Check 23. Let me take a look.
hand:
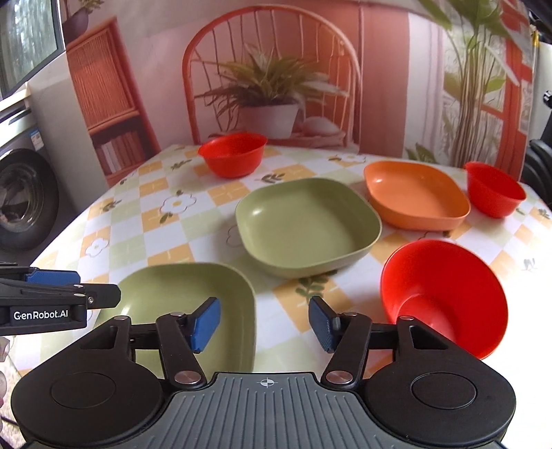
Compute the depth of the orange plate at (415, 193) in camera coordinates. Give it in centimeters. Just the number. 33.6
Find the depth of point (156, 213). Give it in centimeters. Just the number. 37.3
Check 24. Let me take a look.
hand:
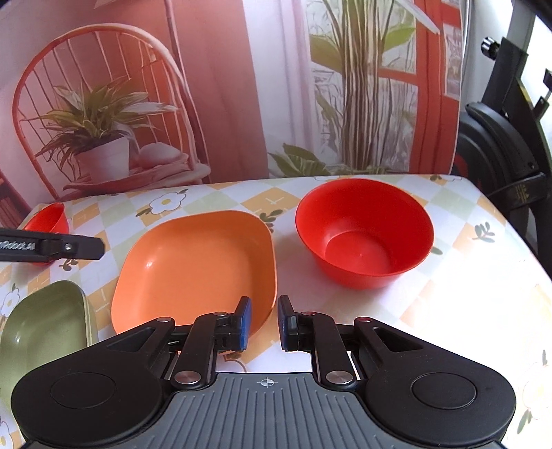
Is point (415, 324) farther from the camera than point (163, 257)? no
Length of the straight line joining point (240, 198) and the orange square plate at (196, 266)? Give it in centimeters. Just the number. 12.0
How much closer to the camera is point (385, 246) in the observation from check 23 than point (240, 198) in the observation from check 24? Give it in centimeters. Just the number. 6.4
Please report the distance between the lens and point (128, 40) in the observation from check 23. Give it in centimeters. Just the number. 42.3
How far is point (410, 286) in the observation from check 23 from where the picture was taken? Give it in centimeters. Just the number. 20.8
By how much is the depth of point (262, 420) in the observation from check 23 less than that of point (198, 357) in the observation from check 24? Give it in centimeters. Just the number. 2.1
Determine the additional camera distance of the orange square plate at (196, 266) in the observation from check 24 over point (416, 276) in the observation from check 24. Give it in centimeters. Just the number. 4.2
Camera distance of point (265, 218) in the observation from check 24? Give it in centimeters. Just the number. 29.7
